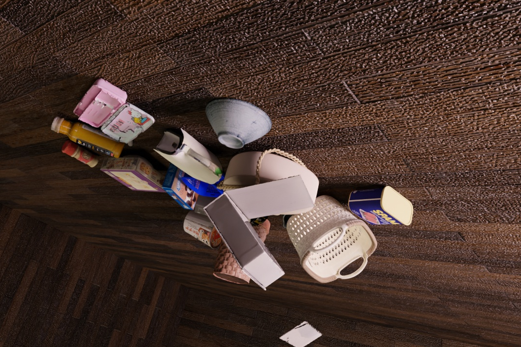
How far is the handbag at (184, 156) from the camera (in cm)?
102.7
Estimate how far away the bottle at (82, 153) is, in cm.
133.8
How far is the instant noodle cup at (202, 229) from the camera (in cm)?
155.3
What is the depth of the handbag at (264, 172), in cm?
104.8
